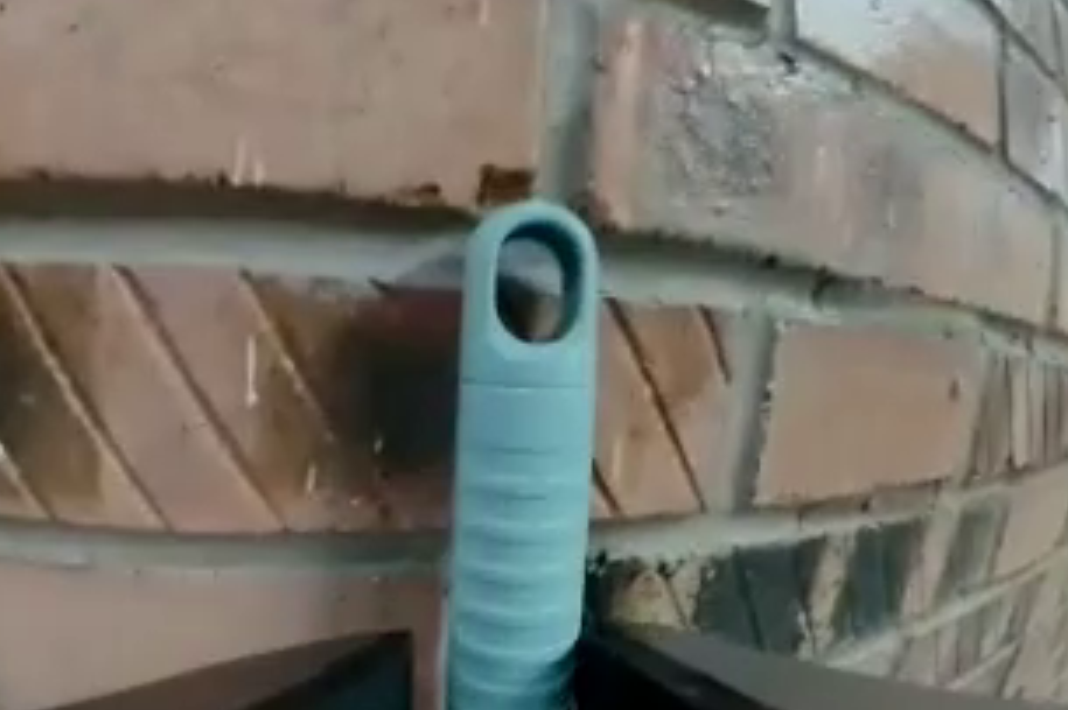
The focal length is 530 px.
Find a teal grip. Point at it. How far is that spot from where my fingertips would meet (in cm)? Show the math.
Where the fingertips would meet: pixel (547, 604), depth ≈ 11.0 cm
Teal grip: pixel (523, 393), depth ≈ 8.8 cm
Forward = object depth - fingertip depth = 8.8 - 11.0 = -2.2 cm
Right of the fingertips ≈ -0.6 cm
Down from the fingertips ≈ -4.8 cm
Straight-line distance = √(forward² + right² + down²) = √((-2.2)² + (-0.6)² + (-4.8)²) = 5.3 cm
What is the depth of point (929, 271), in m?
0.14
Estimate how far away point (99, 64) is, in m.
0.07
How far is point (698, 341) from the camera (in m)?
0.11
